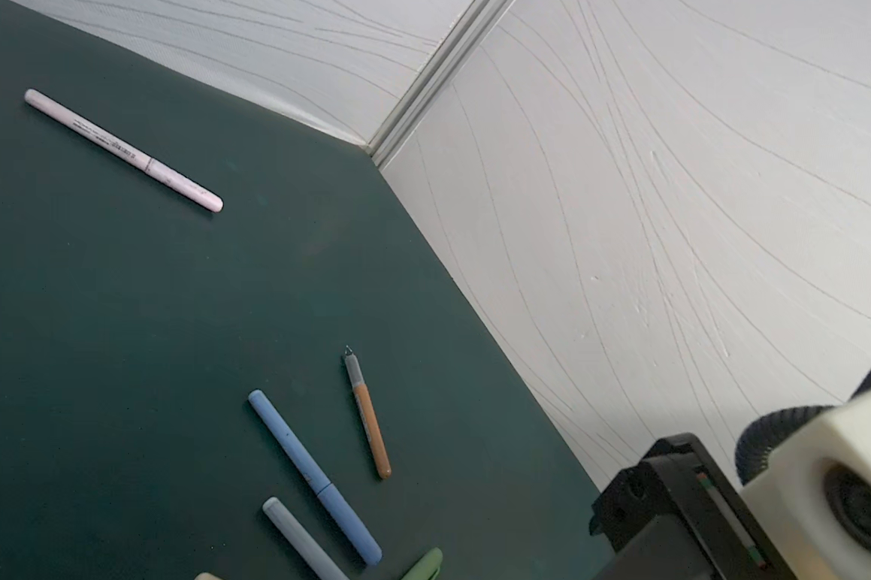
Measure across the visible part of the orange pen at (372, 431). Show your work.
True size: about 11.9 cm
Edges: (347, 347), (386, 478)
Apparent size = sqrt((386 - 347)^2 + (478 - 347)^2) = 137 px
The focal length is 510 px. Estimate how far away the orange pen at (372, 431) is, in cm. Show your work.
Distance = focal length * true size / apparent size = 510 * 11.9 / 137 = 44.3 cm
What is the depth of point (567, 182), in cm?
72.4
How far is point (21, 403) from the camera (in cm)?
25.0
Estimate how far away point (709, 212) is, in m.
0.643
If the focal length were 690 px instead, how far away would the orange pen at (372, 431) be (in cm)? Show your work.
Distance = focal length * true size / apparent size = 690 * 11.9 / 137 = 59.9 cm
